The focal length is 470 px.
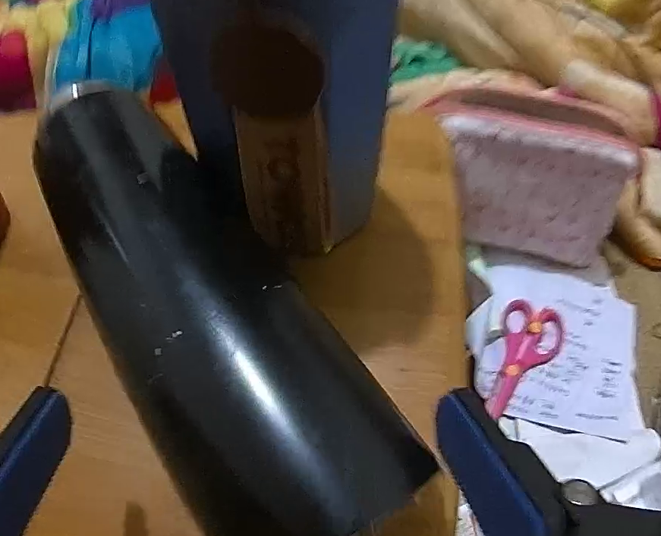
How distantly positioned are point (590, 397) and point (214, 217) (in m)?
0.34

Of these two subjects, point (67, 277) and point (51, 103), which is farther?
point (67, 277)

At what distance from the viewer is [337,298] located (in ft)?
0.61

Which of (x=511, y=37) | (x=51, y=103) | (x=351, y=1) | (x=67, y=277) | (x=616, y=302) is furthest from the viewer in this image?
(x=511, y=37)

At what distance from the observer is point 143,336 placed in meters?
0.12

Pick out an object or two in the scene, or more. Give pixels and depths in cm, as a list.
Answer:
- black cup (215,341): 11.1 cm

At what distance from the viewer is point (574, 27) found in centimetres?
45.7

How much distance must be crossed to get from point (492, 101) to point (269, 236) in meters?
0.26

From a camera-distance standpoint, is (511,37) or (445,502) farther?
(511,37)

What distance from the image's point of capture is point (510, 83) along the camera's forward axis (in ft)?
1.39

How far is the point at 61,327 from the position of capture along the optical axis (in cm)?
17.4

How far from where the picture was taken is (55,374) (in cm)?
16.2

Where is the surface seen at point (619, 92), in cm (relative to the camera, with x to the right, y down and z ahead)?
(32.5, -18.7, 41.7)

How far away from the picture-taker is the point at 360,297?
0.614 feet

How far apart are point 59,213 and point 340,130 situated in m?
0.10

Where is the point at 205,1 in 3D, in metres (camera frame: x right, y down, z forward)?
(-0.029, -0.068, 0.102)

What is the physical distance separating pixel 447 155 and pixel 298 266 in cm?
10.2

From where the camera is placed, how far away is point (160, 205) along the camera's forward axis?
133mm
